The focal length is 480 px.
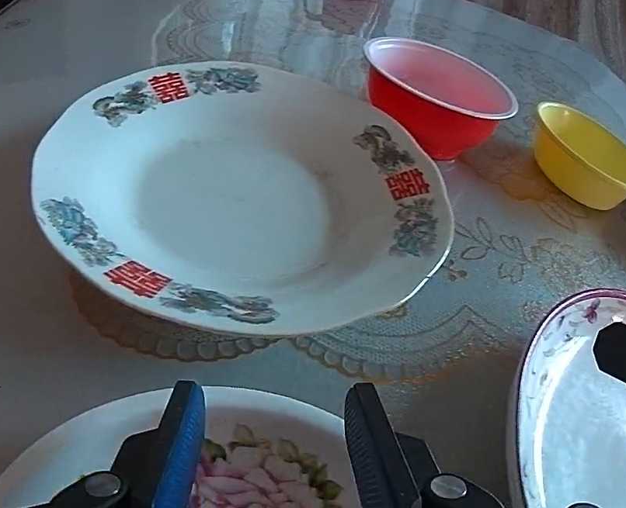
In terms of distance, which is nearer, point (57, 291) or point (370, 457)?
point (370, 457)

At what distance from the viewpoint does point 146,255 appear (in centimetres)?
19.1

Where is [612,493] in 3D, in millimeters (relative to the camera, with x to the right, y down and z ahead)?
(143, 109, 170)

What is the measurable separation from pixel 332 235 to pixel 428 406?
96 mm

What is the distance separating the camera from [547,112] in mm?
355

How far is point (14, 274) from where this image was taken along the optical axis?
7.36 inches

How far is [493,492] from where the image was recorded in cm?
16.8

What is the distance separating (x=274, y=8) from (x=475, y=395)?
1.486 feet

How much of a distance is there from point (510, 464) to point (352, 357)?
8.1 cm

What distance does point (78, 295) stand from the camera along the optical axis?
188 millimetres

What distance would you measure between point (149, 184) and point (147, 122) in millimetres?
41

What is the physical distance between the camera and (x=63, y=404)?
15.5 centimetres

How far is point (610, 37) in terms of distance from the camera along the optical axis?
60.39 inches

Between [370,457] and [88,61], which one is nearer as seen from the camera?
[370,457]

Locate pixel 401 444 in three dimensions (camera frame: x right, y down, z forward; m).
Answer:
(0.018, 0.038, 0.089)

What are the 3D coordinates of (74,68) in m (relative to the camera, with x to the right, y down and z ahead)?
(-0.183, -0.147, 0.319)

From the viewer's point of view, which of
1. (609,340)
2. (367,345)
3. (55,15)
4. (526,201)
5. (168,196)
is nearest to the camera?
(609,340)

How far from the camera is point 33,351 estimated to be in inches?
6.50

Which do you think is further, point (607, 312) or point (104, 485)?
point (607, 312)

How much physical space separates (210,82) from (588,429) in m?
0.281

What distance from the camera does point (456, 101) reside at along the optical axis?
0.351m

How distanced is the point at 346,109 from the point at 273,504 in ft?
0.722

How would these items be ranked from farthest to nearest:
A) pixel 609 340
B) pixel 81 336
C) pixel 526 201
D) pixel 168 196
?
pixel 526 201 → pixel 168 196 → pixel 81 336 → pixel 609 340
